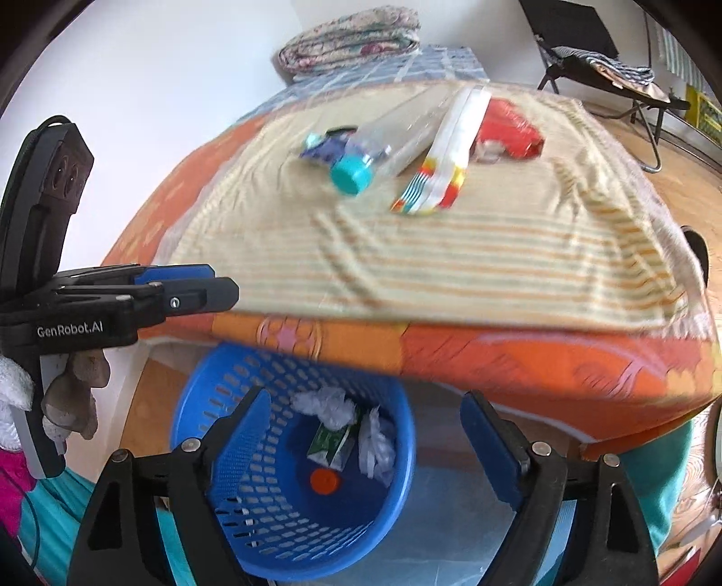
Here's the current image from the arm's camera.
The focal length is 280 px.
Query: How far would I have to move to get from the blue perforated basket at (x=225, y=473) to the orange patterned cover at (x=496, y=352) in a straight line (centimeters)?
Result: 14.3 centimeters
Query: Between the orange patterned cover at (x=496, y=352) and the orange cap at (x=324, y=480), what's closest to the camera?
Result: The orange patterned cover
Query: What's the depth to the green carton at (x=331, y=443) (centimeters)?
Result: 37.1 centimeters
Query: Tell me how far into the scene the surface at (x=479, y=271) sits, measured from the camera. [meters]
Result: 0.168 meters
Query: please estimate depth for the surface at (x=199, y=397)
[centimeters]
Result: 26.6 centimeters
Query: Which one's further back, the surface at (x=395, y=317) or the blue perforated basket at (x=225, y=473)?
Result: The surface at (x=395, y=317)
